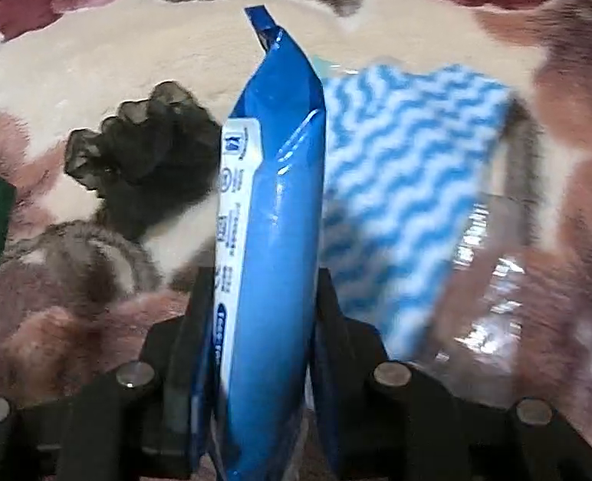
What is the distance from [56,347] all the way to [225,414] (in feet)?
0.72

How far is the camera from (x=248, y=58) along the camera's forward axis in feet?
1.02

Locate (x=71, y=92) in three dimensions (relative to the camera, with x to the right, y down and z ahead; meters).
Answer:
(-0.188, -0.121, 0.351)

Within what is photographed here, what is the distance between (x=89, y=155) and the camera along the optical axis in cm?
28.4

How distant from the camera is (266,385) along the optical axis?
0.305ft

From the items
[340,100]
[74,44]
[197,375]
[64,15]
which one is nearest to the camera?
[197,375]

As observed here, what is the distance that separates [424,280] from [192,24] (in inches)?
10.59

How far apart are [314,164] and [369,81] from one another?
0.536 ft

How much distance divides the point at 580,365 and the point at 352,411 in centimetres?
17.1

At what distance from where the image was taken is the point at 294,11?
0.32 meters

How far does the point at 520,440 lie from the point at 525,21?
280 millimetres

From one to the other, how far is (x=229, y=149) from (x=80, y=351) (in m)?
0.22

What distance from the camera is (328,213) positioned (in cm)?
21.7

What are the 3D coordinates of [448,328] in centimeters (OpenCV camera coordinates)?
(7.0, 4.2, 20.7)

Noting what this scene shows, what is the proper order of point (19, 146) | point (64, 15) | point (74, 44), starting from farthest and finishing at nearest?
point (64, 15) → point (74, 44) → point (19, 146)

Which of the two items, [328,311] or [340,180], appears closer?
[328,311]

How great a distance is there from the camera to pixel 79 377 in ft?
0.84

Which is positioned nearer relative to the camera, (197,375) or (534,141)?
(197,375)

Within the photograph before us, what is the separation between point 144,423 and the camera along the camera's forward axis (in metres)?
0.07

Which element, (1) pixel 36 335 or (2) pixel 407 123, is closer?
(2) pixel 407 123

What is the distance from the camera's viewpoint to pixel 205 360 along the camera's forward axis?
90 mm

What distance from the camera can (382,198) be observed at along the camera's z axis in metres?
0.21

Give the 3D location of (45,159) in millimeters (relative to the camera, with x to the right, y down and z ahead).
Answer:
(-204, -62, 343)
